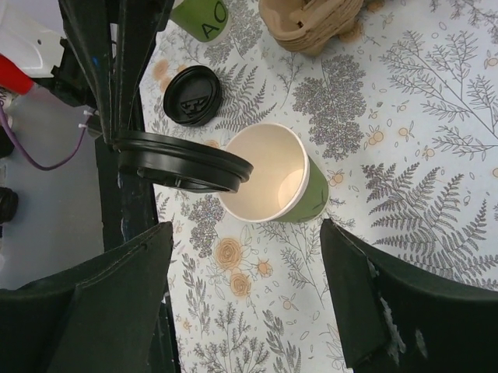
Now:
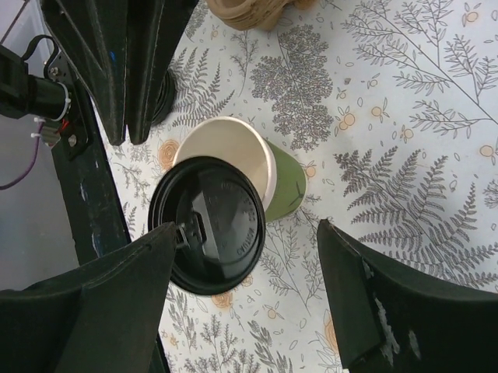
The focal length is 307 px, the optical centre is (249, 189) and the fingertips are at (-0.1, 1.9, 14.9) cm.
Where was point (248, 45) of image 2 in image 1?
[294, 67]
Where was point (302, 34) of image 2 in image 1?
[343, 62]
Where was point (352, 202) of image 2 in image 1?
[373, 208]
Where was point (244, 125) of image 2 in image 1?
[288, 130]
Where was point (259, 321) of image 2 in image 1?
[274, 311]
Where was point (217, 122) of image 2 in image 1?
[263, 126]
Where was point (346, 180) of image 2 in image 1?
[370, 188]
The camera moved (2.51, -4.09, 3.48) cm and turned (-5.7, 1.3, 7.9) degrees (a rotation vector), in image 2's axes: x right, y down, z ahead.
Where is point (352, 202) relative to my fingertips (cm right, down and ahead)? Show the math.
Same point in image 1: (373, 208)
Lens distortion: small
Corrected for the turn = (373, 208) rotated by (5.7, -1.3, -7.9) degrees = (364, 161)
Disparity in y = 161 - 202 = -41 px
Pixels from centre = 161 - 189 = -28 px
Depth = (focal length * move down - pixels from centre * move ahead) / disparity = (307 * (-4.09) - (-28) * 3.48) / (-41) = (-1255.63 - (-97.44)) / (-41) = -1158.19 / (-41) = 28.2 cm
Right of the camera = (x - centre x) * depth / focal length = (352 - 249) * 28.2 / 307 = 9.5 cm
Down from the camera = (y - centre y) * depth / focal length = (202 - 189) * 28.2 / 307 = 1.2 cm
From the fingertips = (right, down, depth) - fingertips = (9.5, 1.2, 28.2) - (-0.1, 1.9, 14.9) = (9.6, -0.7, 13.3) cm
Between the fingers? no
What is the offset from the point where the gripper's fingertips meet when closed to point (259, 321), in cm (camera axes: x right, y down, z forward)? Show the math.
Same point in image 1: (274, 311)
Lens distortion: small
Corrected for the turn = (274, 311) rotated by (5.7, -1.3, -7.9) degrees = (280, 273)
Disparity in y = 273 - 321 = -48 px
Pixels from centre = 273 - 189 = 84 px
Depth = (focal length * move down - pixels from centre * move ahead) / disparity = (307 * (-4.09) - 84 * 3.48) / (-48) = (-1255.63 - 292.32) / (-48) = -1547.95 / (-48) = 32.2 cm
Right of the camera = (x - centre x) * depth / focal length = (259 - 249) * 32.2 / 307 = 1.0 cm
Down from the camera = (y - centre y) * depth / focal length = (321 - 189) * 32.2 / 307 = 13.8 cm
From the fingertips = (right, down, depth) - fingertips = (1.0, 13.8, 32.2) - (-0.1, 1.9, 14.9) = (1.1, 11.9, 17.3) cm
Between the fingers? no
